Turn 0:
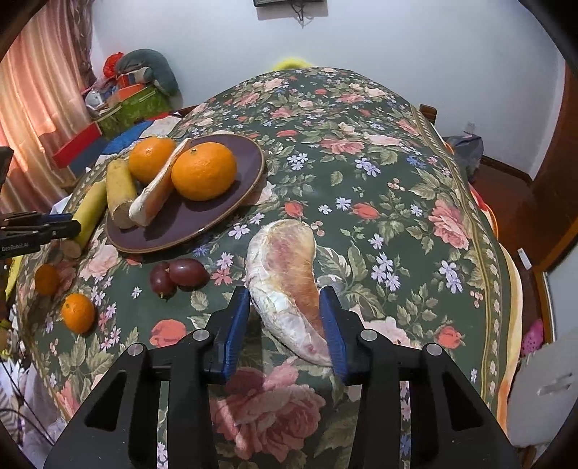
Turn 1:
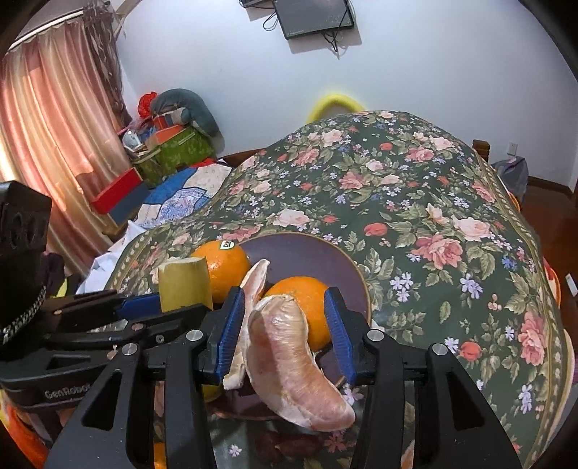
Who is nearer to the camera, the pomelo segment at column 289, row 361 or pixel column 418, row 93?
The pomelo segment at column 289, row 361.
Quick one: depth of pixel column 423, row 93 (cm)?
Approximately 88.0 centimeters.
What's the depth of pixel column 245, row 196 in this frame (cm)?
Approximately 44.8 centimeters.
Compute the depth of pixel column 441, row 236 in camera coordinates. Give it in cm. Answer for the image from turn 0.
Approximately 16.5 centimeters.
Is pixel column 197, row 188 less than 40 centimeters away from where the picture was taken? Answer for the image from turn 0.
Yes.
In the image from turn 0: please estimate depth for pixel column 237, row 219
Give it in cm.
Approximately 18.3 centimeters.
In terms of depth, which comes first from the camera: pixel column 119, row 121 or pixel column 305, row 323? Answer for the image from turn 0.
Pixel column 305, row 323.
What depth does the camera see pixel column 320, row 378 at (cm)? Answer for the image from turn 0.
Approximately 10.4 centimeters.
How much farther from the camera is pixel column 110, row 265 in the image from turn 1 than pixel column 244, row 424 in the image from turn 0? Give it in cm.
49.2 centimeters.
